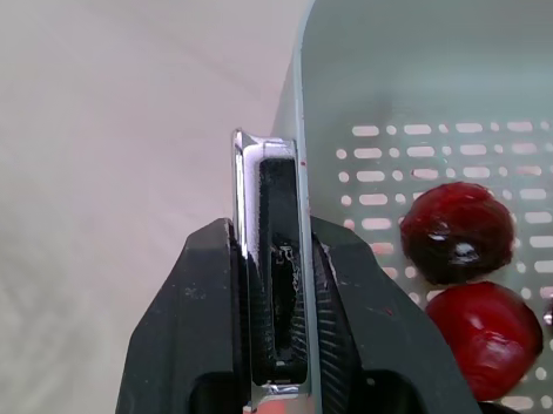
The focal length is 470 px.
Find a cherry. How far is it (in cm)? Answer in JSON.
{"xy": [456, 230], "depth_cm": 12.6}
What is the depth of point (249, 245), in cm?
7.7
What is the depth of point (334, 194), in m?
0.140
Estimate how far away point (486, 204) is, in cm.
12.8
